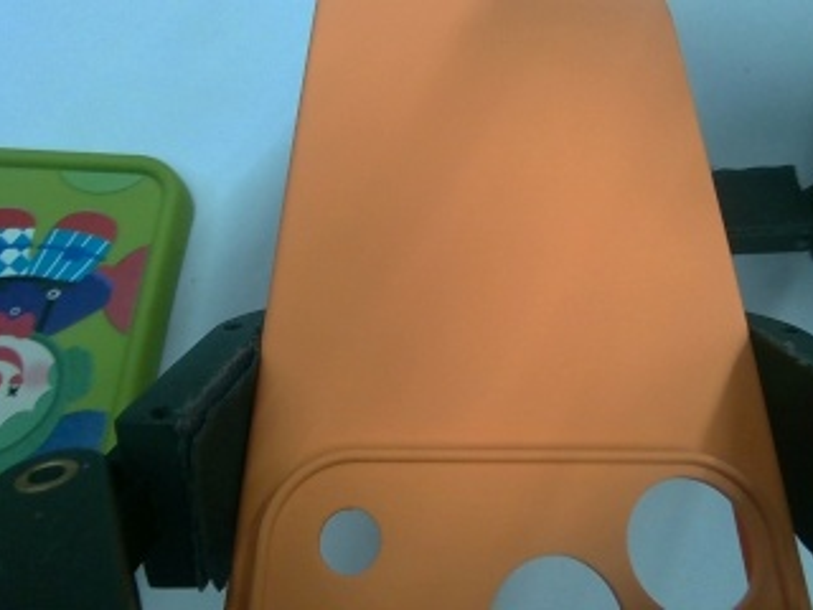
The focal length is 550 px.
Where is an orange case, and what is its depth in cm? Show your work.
Pixel: (509, 377)
Edge pixels: (270, 305), (740, 305)
Apparent size = 740 - 270 = 470 px
Physical size ≈ 6.7 cm
Depth = focal length * physical size / apparent size = 550 * 6.7 / 470 = 7.8 cm
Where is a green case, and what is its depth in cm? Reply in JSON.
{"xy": [49, 230], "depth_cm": 16.1}
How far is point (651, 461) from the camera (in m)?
0.07
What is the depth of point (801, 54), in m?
0.23
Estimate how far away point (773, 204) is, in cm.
13.6
